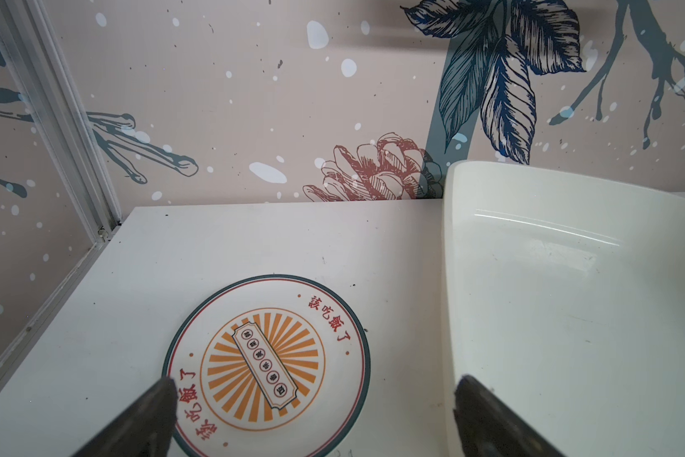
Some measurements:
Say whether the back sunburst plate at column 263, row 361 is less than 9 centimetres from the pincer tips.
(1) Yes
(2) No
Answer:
2
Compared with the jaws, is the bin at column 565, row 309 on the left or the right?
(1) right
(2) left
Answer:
1
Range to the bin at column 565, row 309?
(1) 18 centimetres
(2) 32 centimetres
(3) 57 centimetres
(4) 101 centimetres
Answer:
2
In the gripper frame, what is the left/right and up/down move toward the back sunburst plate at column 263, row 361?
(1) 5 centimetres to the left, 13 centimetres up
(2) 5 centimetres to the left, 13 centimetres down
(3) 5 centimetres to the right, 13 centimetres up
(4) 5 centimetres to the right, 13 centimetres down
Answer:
2
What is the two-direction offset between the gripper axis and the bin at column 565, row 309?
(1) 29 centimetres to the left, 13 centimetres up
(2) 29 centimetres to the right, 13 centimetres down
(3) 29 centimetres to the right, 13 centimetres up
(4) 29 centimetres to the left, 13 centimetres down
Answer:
2
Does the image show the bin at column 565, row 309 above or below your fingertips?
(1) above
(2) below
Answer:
1
